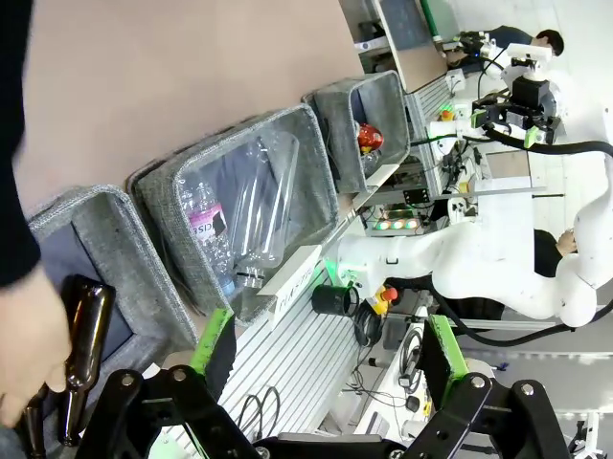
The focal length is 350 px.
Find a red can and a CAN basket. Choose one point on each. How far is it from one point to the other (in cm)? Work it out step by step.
Red can: at (368, 141), depth ~ 78.8 cm
CAN basket: at (379, 95), depth ~ 82.7 cm
Gap in the image plane ~ 14.3 cm
Depth gap = 82.7 - 78.8 = 3.9 cm
Total distance = sqrt(gap in the image plane**2 + depth gap**2) = sqrt(14.3**2 + 3.9**2) = 14.8 cm
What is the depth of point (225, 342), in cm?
12.4
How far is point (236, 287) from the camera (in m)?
0.488
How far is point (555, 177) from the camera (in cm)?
242.6
